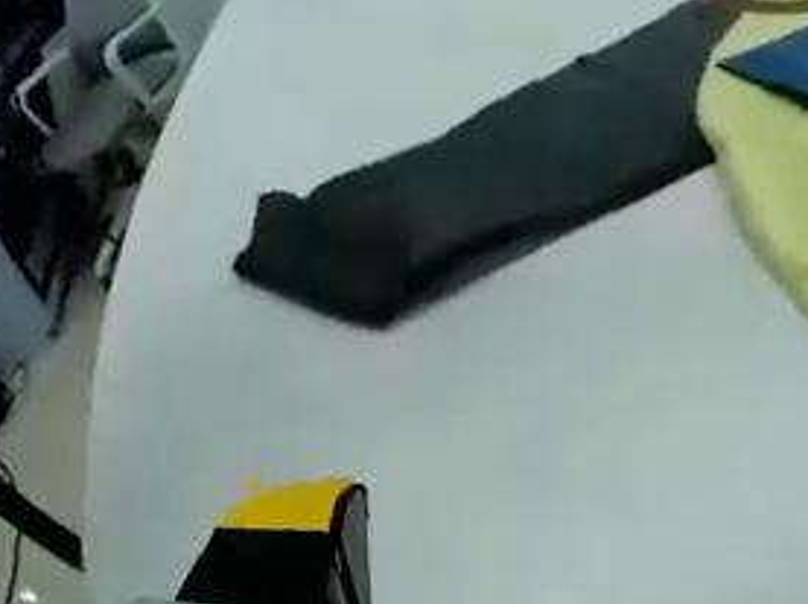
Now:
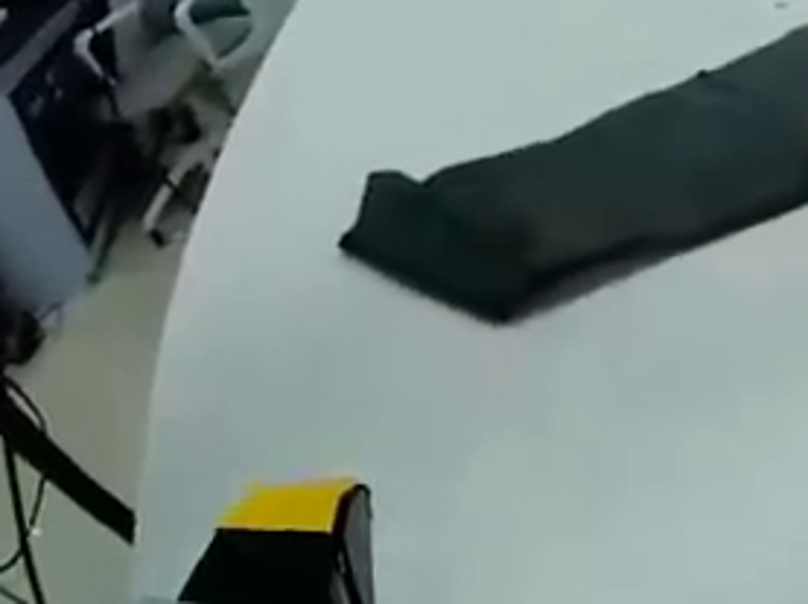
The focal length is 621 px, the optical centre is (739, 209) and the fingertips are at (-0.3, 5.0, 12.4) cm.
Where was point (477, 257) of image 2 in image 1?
[357, 266]
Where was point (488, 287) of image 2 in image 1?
[369, 294]
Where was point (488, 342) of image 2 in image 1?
[370, 348]
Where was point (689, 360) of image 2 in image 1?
[562, 346]
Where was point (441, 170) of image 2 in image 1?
[323, 184]
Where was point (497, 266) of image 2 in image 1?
[376, 273]
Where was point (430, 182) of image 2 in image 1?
[312, 197]
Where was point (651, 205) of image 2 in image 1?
[524, 195]
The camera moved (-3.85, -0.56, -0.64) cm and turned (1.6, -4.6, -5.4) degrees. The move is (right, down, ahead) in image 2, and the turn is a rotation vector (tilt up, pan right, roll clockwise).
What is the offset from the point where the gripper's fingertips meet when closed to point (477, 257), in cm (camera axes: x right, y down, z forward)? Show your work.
In image 1: (357, 266)
Lens distortion: too large to triangulate
Estimated depth ≈ 27.0 cm
Right of the camera ≈ -12.2 cm
Down from the camera ≈ 2.2 cm
From the fingertips = (right, down, depth) - fingertips = (-12.2, 2.2, 27.0) - (-0.3, 5.0, 12.4) = (-11.9, -2.8, 14.6) cm
Between the fingers? no
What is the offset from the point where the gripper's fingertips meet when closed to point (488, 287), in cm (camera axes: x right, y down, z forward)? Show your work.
In image 1: (369, 294)
Lens distortion: too large to triangulate
Estimated depth ≈ 25.9 cm
Right of the camera ≈ -11.2 cm
Down from the camera ≈ 3.5 cm
From the fingertips = (right, down, depth) - fingertips = (-11.2, 3.5, 25.9) - (-0.3, 5.0, 12.4) = (-10.9, -1.5, 13.5) cm
Between the fingers? no
